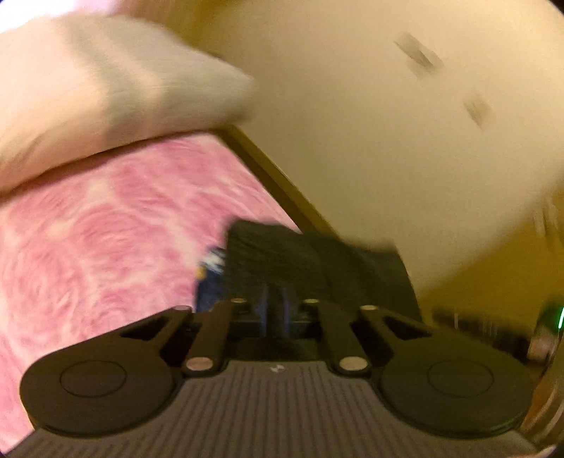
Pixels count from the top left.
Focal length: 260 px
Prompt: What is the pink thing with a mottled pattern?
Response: A bed sheet

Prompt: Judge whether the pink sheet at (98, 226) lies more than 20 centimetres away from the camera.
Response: Yes

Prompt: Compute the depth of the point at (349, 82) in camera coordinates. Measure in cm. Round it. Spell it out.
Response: One hundred ten centimetres

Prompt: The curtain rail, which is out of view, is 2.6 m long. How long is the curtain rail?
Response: 2.6 m

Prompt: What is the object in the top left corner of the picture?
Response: It is a pillow.

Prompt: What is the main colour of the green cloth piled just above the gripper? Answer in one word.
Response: Black

